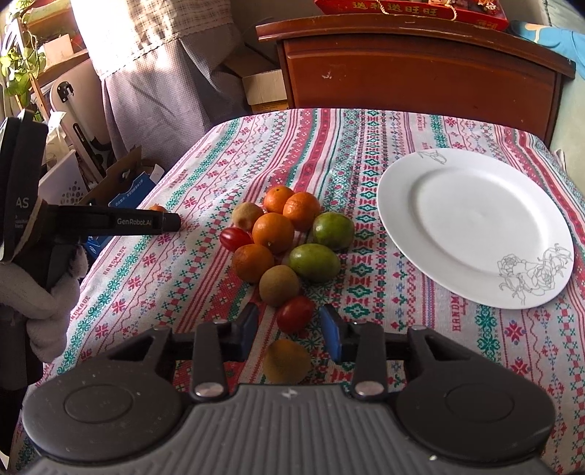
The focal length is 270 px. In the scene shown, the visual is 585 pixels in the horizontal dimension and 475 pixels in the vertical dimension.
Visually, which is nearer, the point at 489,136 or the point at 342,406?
the point at 342,406

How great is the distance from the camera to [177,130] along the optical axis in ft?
1.771

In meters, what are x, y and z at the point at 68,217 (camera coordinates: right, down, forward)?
(-0.133, -0.017, 0.124)

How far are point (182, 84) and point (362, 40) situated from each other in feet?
1.211

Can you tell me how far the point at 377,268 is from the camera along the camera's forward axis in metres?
0.188

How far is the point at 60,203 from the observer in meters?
0.500

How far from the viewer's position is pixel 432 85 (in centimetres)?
29.7

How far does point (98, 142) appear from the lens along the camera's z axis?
60.7cm

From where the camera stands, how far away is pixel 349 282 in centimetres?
19.0

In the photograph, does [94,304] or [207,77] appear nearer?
[94,304]

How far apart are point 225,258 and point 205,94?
448mm

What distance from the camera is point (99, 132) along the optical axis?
0.593m

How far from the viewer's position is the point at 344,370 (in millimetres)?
145

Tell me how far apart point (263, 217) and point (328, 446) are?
0.180m

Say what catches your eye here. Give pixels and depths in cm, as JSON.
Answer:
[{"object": "small red cherry tomato", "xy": [294, 313], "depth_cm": 16.3}, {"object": "empty white china plate", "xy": [472, 223], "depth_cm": 19.7}]

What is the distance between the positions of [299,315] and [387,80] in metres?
0.349

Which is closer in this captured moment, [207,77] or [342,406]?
[342,406]

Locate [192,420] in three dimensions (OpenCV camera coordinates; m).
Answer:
(-0.020, 0.035, 0.045)
